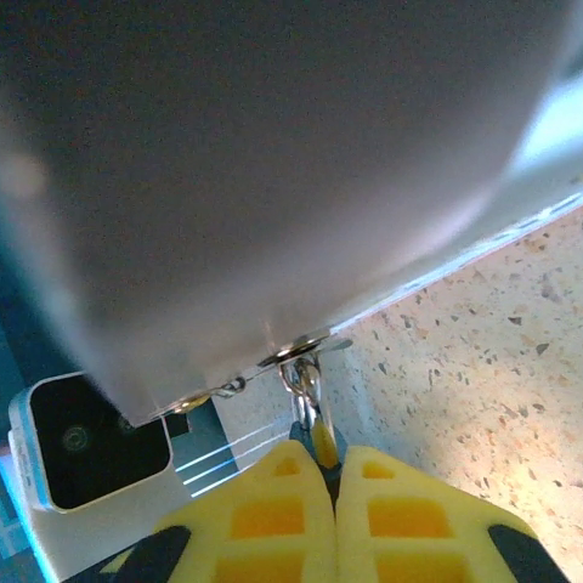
Seen from the gripper's frame, the fingertips reach the key at x=323, y=443 by moving 0.2 cm to the left, 0.9 cm up and 0.2 cm back.
